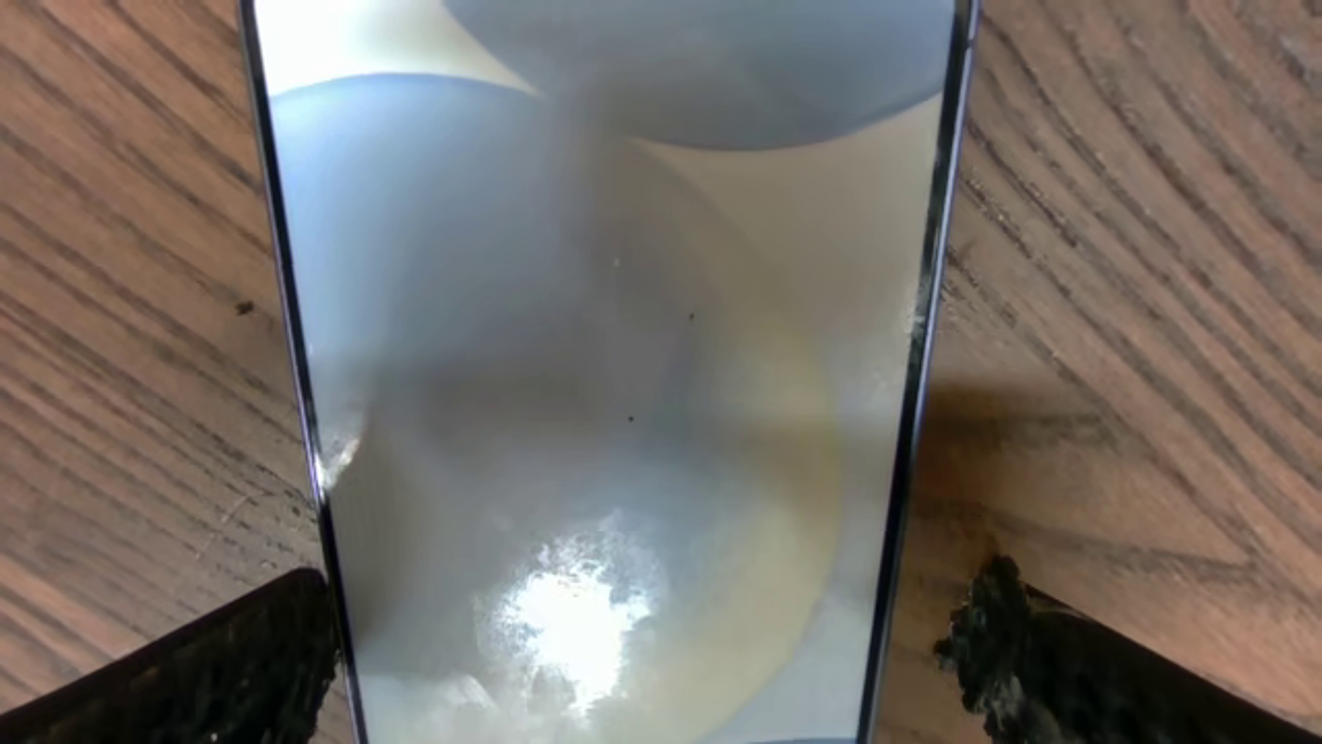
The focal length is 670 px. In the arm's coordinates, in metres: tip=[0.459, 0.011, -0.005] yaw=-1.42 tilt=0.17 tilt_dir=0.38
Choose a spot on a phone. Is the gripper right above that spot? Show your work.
Phone: at (608, 189)
Where the gripper would land: (656, 610)
Offset right in the picture ≈ -0.005 m
Offset up in the picture ≈ 0.057 m
Picture right, in the arm's axes = (cos(yaw), sin(yaw)) = (cos(-1.42), sin(-1.42)) = (0.150, -0.989)
Picture up, in the arm's axes = (-sin(yaw), cos(yaw)) = (0.989, 0.150)
Move = offset right · picture right + offset up · picture up = -0.005 · (0.150, -0.989) + 0.057 · (0.989, 0.150) = (0.056, 0.013) m
New position = tip + move = (0.459, 0.011) + (0.056, 0.013) = (0.515, 0.024) m
Length of the move = √(0.056² + 0.013²) = 0.057 m
Lined up (within 0.02 m)? 0.057 ≥ 0.02, so no
